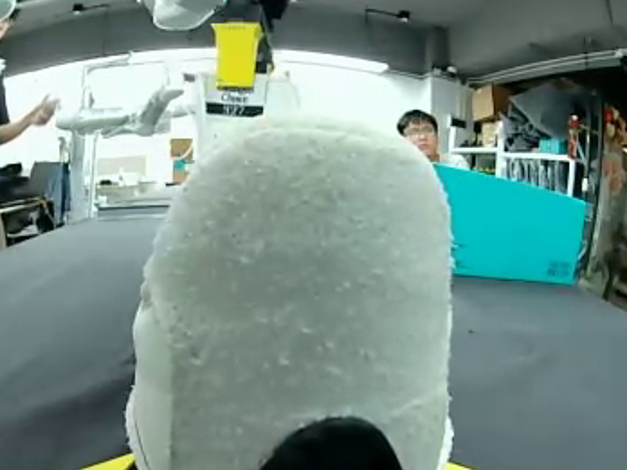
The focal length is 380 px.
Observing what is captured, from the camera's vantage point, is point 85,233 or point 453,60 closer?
point 85,233

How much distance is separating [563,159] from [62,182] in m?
3.813

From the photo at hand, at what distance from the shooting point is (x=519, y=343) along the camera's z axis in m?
0.271

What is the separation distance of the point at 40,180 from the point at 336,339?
2.552 meters

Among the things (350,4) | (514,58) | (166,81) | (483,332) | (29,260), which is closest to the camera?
(483,332)

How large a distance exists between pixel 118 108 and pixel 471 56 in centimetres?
440.9

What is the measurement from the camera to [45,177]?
194.4cm

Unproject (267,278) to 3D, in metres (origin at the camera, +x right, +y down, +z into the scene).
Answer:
(-0.008, 0.007, 0.065)

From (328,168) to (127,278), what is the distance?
1.176 feet

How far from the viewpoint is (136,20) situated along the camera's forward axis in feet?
13.511

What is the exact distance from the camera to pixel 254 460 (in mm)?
60

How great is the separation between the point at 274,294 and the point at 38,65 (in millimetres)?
5856

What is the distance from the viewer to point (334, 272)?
6.6 centimetres

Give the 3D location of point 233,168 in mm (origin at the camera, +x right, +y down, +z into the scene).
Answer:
(-14, -12, 67)

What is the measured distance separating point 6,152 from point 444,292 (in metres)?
5.782

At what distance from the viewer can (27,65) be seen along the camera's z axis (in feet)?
12.499

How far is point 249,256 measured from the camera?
0.065m

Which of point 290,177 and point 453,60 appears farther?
point 453,60

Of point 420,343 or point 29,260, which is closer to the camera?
point 420,343

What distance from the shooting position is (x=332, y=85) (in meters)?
4.812

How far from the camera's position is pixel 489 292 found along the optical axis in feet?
1.341

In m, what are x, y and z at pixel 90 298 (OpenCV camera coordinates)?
(-0.199, 0.048, 0.295)

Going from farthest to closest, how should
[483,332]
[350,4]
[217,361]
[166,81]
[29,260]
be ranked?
[350,4] > [166,81] > [29,260] > [483,332] > [217,361]
